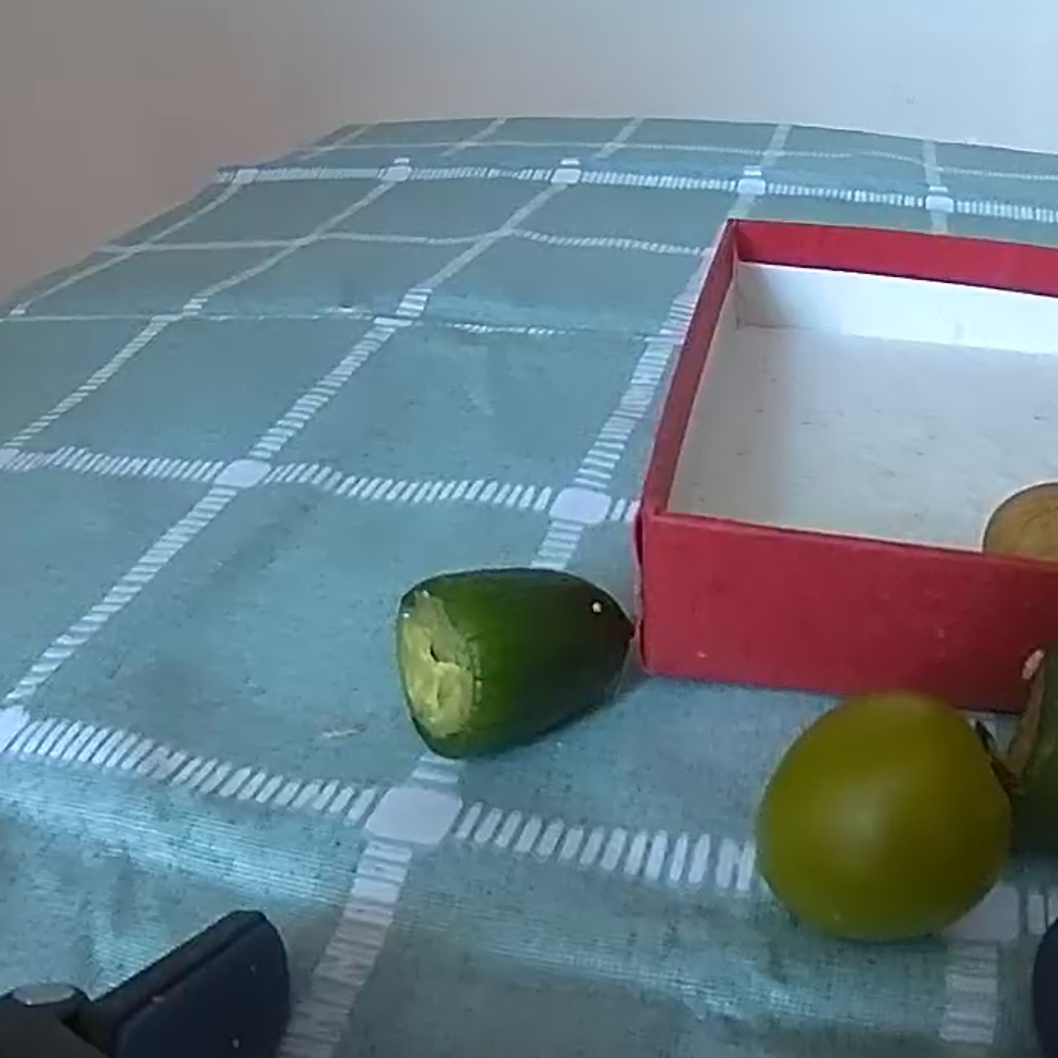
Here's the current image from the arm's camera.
Planning a pinch grasp: is the yellow-green fruit at x=883, y=813 narrower than the 8 centimetres finger gap? Yes or no? Answer: yes
Which object lies further away from the lens, the yellow-green fruit at x=883, y=813 or the brown fruit at x=1052, y=524? Answer: the brown fruit
Measure the brown fruit at x=1052, y=524 to the yellow-green fruit at x=883, y=813, straight line. I need it in cm. Answer: 8.5 centimetres
